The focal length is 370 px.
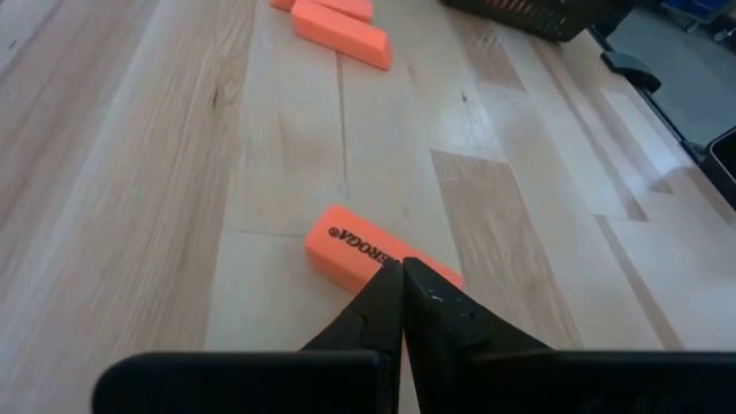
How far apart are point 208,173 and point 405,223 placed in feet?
0.24

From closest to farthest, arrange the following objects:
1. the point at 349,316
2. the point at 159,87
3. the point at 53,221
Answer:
1. the point at 349,316
2. the point at 53,221
3. the point at 159,87

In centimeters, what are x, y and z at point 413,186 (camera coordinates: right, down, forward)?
(1.8, -1.0, 16.0)

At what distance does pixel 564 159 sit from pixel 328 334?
19.9 centimetres

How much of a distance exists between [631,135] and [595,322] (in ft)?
0.60

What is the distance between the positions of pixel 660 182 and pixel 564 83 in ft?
0.32

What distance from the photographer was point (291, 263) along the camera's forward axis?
0.396 feet

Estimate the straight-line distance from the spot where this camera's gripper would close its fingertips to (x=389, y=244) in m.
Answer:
0.02

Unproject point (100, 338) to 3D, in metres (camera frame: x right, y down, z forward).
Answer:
(-0.067, 0.032, 0.092)

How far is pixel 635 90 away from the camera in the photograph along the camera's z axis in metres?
0.32

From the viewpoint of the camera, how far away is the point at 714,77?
320.3cm

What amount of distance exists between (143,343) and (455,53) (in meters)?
0.24

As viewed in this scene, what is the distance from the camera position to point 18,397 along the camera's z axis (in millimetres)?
81

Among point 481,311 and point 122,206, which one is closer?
point 481,311

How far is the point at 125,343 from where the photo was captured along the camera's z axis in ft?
0.31

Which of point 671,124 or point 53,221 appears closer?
point 53,221

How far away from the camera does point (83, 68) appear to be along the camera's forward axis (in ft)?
0.45

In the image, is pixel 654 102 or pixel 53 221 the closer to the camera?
pixel 53 221

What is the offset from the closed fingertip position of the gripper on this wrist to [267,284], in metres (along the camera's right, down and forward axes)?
(-0.042, 0.004, 0.004)

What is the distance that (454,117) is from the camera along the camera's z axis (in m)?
0.20

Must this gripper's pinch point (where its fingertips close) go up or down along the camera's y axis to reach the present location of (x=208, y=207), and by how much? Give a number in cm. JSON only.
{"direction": "up", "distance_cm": 2.0}

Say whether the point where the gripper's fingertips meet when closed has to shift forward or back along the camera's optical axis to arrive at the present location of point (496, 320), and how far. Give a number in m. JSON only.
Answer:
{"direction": "back", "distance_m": 0.042}

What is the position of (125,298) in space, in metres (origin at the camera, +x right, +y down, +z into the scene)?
(-0.066, 0.024, 0.099)

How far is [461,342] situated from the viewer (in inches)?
2.38

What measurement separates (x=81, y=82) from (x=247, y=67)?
64 mm

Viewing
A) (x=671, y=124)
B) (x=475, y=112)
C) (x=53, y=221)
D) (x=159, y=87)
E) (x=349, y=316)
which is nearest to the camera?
(x=349, y=316)

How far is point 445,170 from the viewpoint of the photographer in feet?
0.57
